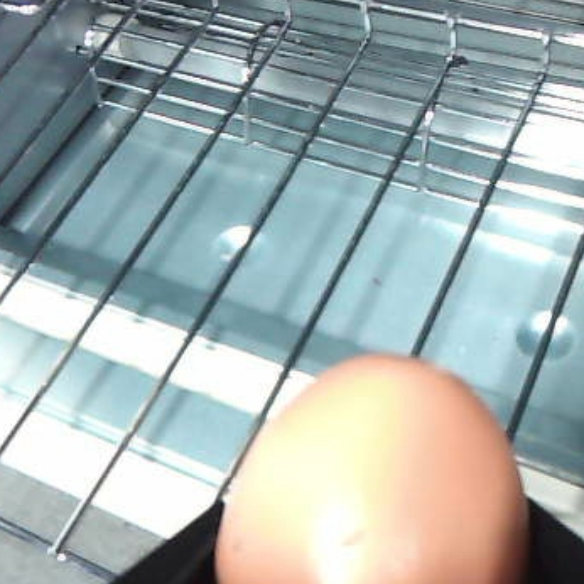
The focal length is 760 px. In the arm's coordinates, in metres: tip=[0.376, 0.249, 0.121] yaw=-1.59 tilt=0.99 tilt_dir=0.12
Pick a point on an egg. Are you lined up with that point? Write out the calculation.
Egg: at (372, 554)
Where the gripper would land, going straight down: (374, 523)
Offset right in the picture: about 0.006 m
Offset up in the picture: about -0.018 m
Picture right, in the arm's axes = (cos(yaw), sin(yaw)) = (cos(-1.59), sin(-1.59)) = (-0.019, -1.000)
Picture up, in the arm's axes = (-sin(yaw), cos(yaw)) = (1.000, -0.019)
Move = offset right * picture right + offset up * picture up = 0.006 * (-0.019, -1.000) + (-0.018) * (1.000, -0.019) = (-0.018, -0.006) m
Target = tip + move = (0.376, 0.249) + (-0.018, -0.006) = (0.358, 0.243) m
Distance to move = sqrt((-0.018)^2 + (-0.006)^2) = 0.019 m
Lined up (within 0.02 m)? 0.019 < 0.02, so yes
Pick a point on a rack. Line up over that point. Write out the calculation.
Rack: at (372, 210)
Where the gripper would land, going straight down: (374, 523)
Offset right in the picture: about -0.009 m
Offset up in the picture: about 0.116 m
Picture right, in the arm's axes = (cos(yaw), sin(yaw)) = (cos(-1.59), sin(-1.59)) = (-0.019, -1.000)
Picture up, in the arm's axes = (-sin(yaw), cos(yaw)) = (1.000, -0.019)
Move = offset right * picture right + offset up * picture up = -0.009 * (-0.019, -1.000) + 0.116 * (1.000, -0.019) = (0.116, 0.007) m
Target = tip + move = (0.376, 0.249) + (0.116, 0.007) = (0.492, 0.256) m
Distance to move = sqrt(0.116^2 + 0.007^2) = 0.116 m
Lined up before moving (within 0.02 m)? 0.116 >= 0.02, so no
